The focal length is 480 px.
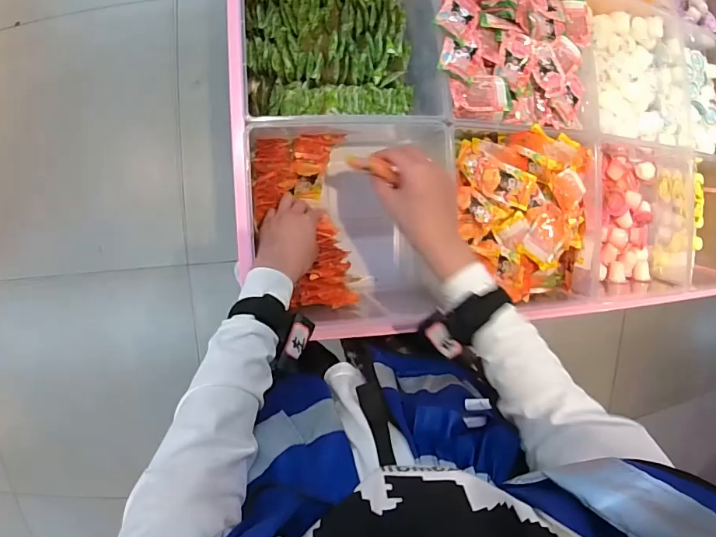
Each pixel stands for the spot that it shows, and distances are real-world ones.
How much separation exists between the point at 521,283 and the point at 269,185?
1.211 ft

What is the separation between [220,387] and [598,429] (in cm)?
33.1

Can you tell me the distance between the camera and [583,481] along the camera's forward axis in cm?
26.8

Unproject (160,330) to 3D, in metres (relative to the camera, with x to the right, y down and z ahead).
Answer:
(-0.591, 0.186, 1.338)

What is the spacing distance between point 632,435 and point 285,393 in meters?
0.348

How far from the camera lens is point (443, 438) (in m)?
0.419

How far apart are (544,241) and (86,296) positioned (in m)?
1.229

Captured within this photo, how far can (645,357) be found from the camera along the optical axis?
162.2 cm

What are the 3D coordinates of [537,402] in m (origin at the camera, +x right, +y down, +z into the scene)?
(0.163, 0.116, 0.394)

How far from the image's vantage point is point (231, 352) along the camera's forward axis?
42.1cm

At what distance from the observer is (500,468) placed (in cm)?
41.2

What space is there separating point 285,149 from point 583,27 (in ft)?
1.586

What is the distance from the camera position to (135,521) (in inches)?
10.49

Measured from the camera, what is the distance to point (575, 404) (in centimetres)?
38.6

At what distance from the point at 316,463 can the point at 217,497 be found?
0.355 feet

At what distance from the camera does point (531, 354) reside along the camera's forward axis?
1.352ft

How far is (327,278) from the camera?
65.2 centimetres

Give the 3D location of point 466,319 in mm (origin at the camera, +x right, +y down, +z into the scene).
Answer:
(106, 49, 455)
